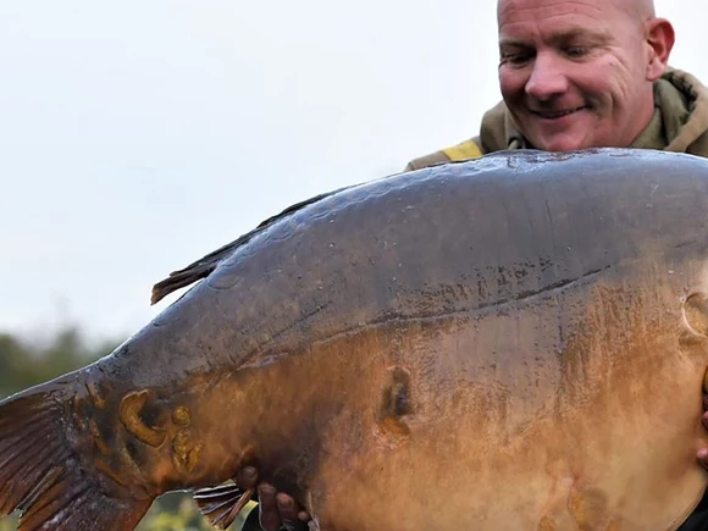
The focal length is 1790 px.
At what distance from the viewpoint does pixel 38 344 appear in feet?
141

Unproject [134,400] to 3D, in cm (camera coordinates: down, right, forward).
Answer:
(27, -43, 357)

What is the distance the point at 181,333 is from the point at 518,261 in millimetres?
688

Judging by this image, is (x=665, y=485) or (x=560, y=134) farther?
(x=560, y=134)

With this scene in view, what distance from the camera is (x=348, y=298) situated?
355cm

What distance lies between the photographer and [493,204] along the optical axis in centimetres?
364

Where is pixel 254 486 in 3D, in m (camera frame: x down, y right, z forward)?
(0.46, -0.21, 3.71)

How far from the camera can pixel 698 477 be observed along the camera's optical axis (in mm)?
3599

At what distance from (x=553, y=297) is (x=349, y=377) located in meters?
0.43

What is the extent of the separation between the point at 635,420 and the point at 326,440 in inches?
23.9

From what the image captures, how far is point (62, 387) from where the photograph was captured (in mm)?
3608

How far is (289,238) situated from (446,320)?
0.37m

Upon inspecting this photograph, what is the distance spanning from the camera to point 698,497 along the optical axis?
3641 mm

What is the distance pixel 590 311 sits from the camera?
11.5ft

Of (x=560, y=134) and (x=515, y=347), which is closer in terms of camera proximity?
(x=515, y=347)

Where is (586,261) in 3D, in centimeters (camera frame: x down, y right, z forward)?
(-1, 46, 355)

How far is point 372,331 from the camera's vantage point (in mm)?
3525

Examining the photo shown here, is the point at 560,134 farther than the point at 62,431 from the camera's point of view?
Yes

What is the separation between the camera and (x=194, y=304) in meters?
3.62

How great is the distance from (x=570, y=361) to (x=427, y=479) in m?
0.36

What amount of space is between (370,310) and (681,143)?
1678 millimetres
